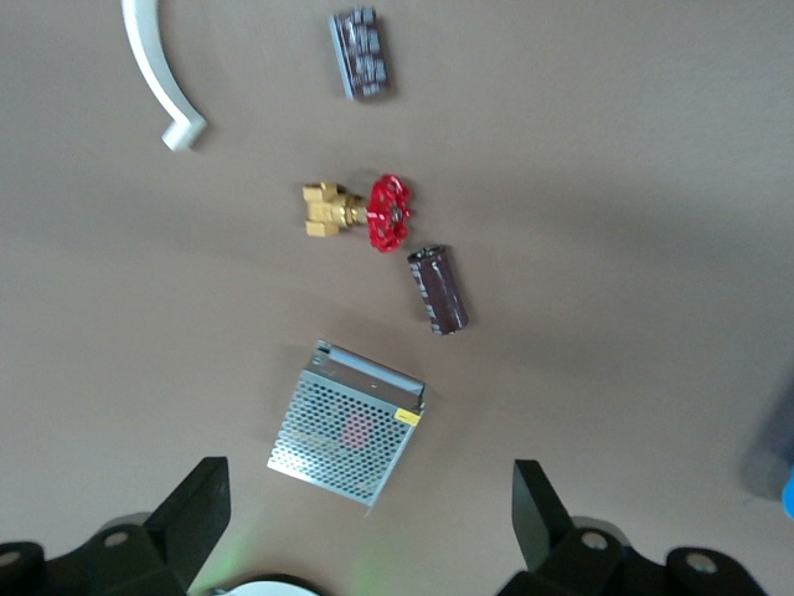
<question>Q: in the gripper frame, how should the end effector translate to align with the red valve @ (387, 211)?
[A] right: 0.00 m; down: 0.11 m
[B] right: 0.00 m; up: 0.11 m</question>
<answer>[B] right: 0.00 m; up: 0.11 m</answer>
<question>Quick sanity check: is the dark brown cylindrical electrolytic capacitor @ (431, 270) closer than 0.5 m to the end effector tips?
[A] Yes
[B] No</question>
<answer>[A] Yes</answer>
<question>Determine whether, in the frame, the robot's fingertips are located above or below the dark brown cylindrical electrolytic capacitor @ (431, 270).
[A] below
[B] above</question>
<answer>[A] below</answer>
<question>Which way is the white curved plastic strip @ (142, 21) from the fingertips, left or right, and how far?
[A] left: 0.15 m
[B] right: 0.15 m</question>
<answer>[A] left: 0.15 m</answer>
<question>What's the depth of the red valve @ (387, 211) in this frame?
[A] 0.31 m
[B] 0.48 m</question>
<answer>[A] 0.31 m</answer>
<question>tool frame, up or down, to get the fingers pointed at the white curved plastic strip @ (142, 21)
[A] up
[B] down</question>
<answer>[A] up</answer>
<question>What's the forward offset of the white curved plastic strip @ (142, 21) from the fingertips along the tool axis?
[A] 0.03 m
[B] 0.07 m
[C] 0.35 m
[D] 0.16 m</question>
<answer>[D] 0.16 m</answer>
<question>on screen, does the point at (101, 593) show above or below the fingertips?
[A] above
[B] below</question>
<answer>[B] below</answer>
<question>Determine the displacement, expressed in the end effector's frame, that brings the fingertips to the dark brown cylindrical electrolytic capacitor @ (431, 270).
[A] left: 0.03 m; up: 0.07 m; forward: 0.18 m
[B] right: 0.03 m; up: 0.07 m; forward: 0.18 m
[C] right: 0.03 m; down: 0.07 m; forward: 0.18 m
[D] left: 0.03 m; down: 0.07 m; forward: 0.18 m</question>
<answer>[B] right: 0.03 m; up: 0.07 m; forward: 0.18 m</answer>
